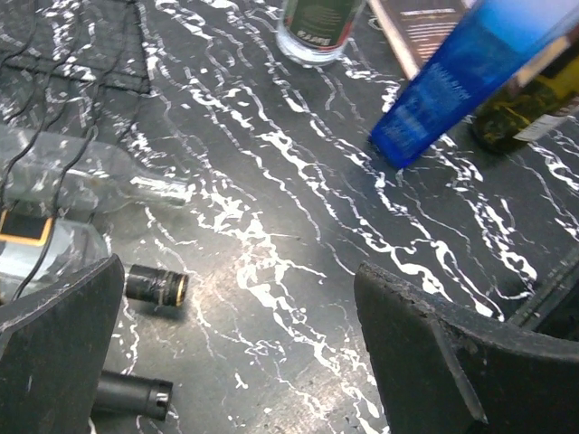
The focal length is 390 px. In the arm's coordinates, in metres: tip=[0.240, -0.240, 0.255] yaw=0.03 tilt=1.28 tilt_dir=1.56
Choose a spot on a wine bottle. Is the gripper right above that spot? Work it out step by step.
Wine bottle: at (529, 108)
Spot straight below the gripper: (205, 338)
Error right in the picture ≈ 0.343 m
Error up in the picture ≈ 0.239 m
Picture right, in the arm's axes = (cos(yaw), sin(yaw)) = (cos(0.03), sin(0.03)) = (1.000, 0.030)
Picture up, in the arm's axes = (-sin(yaw), cos(yaw)) = (-0.030, 1.000)
Move = error right × picture right + error up × picture up = 0.343 × (1.000, 0.030) + 0.239 × (-0.030, 1.000) = (0.336, 0.249) m
New position = tip + move = (0.240, -0.240) + (0.336, 0.249) = (0.576, 0.009) m
Distance to move = √(0.336² + 0.249²) = 0.418 m
Lined up (within 0.02 m)? 0.418 ≥ 0.02, so no
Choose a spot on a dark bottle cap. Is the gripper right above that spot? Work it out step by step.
Dark bottle cap: at (156, 285)
Spot straight below the gripper: (205, 338)
Error right in the picture ≈ -0.044 m
Error up in the picture ≈ 0.033 m
Picture right, in the arm's axes = (cos(yaw), sin(yaw)) = (cos(0.03), sin(0.03)) = (1.000, 0.030)
Picture up, in the arm's axes = (-sin(yaw), cos(yaw)) = (-0.030, 1.000)
Move = error right × picture right + error up × picture up = -0.044 × (1.000, 0.030) + 0.033 × (-0.030, 1.000) = (-0.045, 0.032) m
New position = tip + move = (0.240, -0.240) + (-0.045, 0.032) = (0.195, -0.208) m
Distance to move = √((-0.045)² + 0.032²) = 0.055 m
Lined up (within 0.02 m)? 0.055 ≥ 0.02, so no
